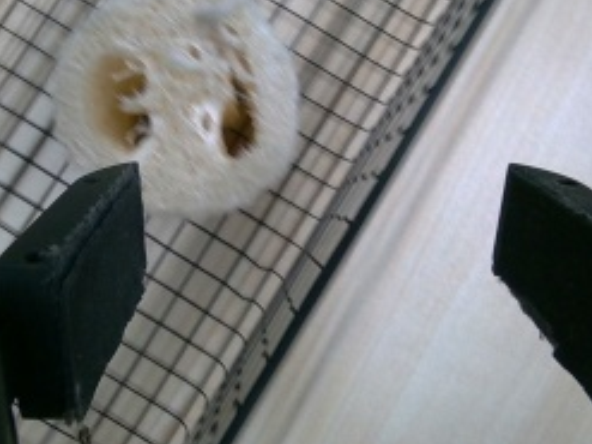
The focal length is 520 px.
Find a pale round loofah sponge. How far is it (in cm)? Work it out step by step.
Pixel: (176, 90)
Opposite edges: (78, 163), (277, 38)
Apparent size = sqrt((277 - 78)**2 + (163 - 38)**2) = 235 px
Physical size ~ 5.8 cm
Distance = focal length * physical size / apparent size = 520 * 5.8 / 235 = 12.8 cm
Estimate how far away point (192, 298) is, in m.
0.200
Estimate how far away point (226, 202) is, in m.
0.133
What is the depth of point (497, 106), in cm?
21.1
